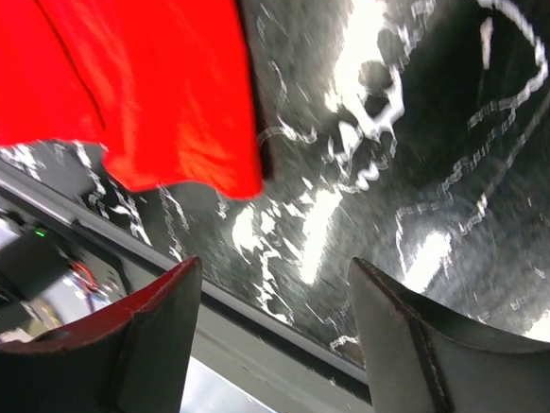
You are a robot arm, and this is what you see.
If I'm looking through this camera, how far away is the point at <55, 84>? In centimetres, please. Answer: 21.7 cm
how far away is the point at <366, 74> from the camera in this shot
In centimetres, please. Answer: 12.7 cm
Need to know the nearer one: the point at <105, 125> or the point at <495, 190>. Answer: the point at <495, 190>
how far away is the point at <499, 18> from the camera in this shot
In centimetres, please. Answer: 10.0 cm
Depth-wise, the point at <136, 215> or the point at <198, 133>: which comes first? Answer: the point at <198, 133>
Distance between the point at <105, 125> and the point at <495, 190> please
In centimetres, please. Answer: 20.5 cm
